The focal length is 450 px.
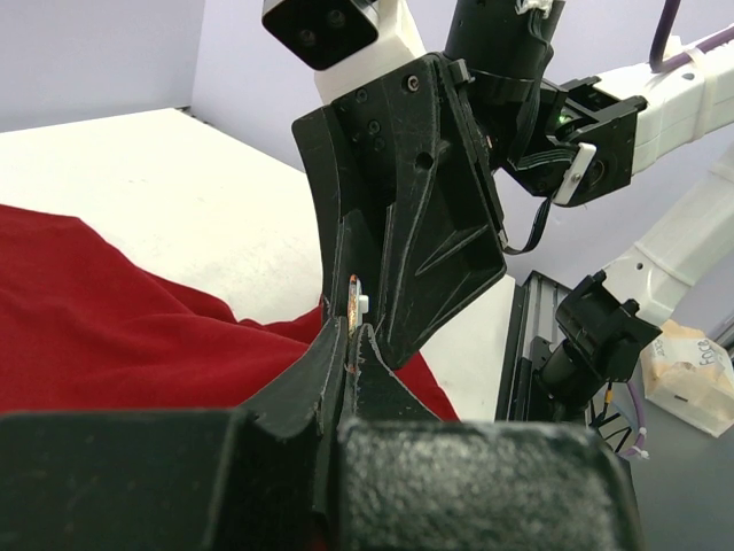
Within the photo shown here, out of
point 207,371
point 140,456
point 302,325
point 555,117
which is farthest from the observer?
point 302,325

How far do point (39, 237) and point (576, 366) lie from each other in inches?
22.35

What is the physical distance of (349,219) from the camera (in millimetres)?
200

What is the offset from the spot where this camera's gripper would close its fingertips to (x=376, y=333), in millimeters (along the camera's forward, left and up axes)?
(15, -9, -2)

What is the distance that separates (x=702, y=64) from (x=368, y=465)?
0.369 m

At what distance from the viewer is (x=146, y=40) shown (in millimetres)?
742

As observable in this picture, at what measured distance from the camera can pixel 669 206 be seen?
0.677 metres

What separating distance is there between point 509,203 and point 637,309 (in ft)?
1.243

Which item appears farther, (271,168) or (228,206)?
(271,168)

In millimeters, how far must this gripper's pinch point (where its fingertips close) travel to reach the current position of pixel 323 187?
87

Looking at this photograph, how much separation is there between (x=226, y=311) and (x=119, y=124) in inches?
18.46

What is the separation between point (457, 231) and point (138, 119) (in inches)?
28.95

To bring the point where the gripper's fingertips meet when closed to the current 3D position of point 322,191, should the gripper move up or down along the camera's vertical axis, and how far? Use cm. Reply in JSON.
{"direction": "up", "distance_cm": 5.9}

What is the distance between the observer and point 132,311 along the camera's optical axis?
407 mm

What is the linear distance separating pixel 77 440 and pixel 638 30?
2.445ft

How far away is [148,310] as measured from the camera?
0.416 m

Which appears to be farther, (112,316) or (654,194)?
(654,194)

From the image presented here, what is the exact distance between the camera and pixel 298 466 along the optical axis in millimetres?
49

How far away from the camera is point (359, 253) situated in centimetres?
20.1

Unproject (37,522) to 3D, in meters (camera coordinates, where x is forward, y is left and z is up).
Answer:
(0.029, 0.021, -0.016)

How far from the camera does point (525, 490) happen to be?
0.030 m

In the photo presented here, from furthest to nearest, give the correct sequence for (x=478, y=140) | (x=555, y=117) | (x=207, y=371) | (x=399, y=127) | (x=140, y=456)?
(x=207, y=371), (x=555, y=117), (x=478, y=140), (x=399, y=127), (x=140, y=456)

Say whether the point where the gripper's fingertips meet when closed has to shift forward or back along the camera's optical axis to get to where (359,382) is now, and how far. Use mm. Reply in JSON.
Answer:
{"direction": "back", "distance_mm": 58}

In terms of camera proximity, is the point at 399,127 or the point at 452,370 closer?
the point at 399,127

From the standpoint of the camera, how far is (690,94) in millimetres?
285

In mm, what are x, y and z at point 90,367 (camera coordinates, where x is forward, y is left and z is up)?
(344, 211, -67)

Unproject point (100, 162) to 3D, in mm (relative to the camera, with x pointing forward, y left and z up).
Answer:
(601, 356, 159)
